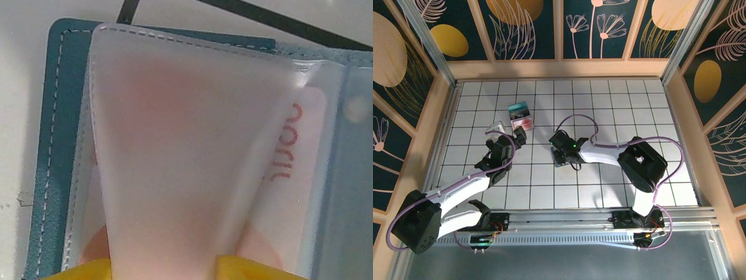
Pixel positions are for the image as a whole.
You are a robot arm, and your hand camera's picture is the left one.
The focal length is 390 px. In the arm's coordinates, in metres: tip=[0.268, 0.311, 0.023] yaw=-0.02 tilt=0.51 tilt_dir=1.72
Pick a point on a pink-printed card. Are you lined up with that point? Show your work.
Pink-printed card: pixel (306, 141)
Going straight down, the gripper lands at: (166, 273)
Error right in the picture ~ 0.034 m
Error up in the picture ~ 0.033 m
Picture right, in the arm's axes = (cos(yaw), sin(yaw)) = (cos(-0.02), sin(-0.02)) = (1.000, -0.020)
Picture up, in the arm's axes = (-sin(yaw), cos(yaw)) = (0.020, 1.000)
Move = error right * picture right + error up * picture up = 0.034 * (1.000, -0.020) + 0.033 * (0.020, 1.000) = (0.035, 0.032) m
New position = tip + move = (0.268, 0.311) + (0.035, 0.032) = (0.303, 0.343) m
Length of the move = sqrt(0.035**2 + 0.032**2) = 0.047 m
Lined up (within 0.02 m)? 0.047 >= 0.02, so no
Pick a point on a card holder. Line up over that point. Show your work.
Card holder: pixel (53, 190)
Going straight down, the gripper lands at: (166, 273)
Error right in the picture ~ -0.031 m
Error up in the picture ~ 0.020 m
Picture right, in the arm's axes = (cos(yaw), sin(yaw)) = (cos(-0.02), sin(-0.02)) = (1.000, -0.020)
Picture up, in the arm's axes = (-sin(yaw), cos(yaw)) = (0.020, 1.000)
Move = error right * picture right + error up * picture up = -0.031 * (1.000, -0.020) + 0.020 * (0.020, 1.000) = (-0.031, 0.021) m
New position = tip + move = (0.268, 0.311) + (-0.031, 0.021) = (0.237, 0.332) m
Length of the move = sqrt((-0.031)**2 + 0.021**2) = 0.037 m
Lined up before the move (within 0.02 m)? 0.037 >= 0.02, so no
